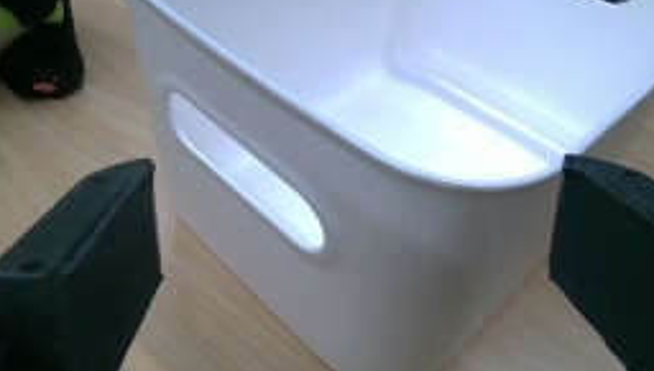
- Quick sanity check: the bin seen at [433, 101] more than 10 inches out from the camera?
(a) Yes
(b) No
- (a) Yes
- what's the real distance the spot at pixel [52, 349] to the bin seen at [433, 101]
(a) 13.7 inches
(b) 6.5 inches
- (a) 13.7 inches
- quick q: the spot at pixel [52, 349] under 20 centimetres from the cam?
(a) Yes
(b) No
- (a) Yes
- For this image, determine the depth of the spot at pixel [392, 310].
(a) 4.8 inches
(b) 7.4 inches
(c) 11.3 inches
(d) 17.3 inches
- (b) 7.4 inches
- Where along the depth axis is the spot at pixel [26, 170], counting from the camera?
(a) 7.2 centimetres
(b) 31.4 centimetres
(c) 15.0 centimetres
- (b) 31.4 centimetres
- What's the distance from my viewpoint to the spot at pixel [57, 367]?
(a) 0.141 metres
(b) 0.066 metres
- (b) 0.066 metres
